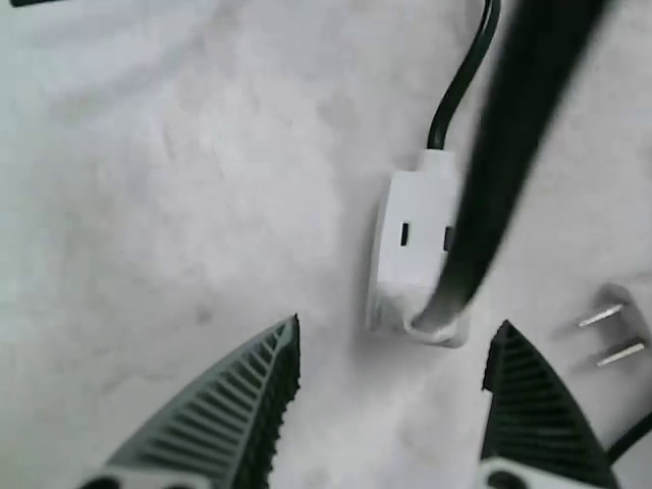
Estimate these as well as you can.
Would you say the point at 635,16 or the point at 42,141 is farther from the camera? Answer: The point at 42,141.
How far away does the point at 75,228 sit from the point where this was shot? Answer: 17.3 centimeters.
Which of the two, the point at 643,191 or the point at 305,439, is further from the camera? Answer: The point at 305,439.
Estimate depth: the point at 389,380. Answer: 15.3 centimeters.
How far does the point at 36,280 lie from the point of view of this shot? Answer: 17.7 centimeters.
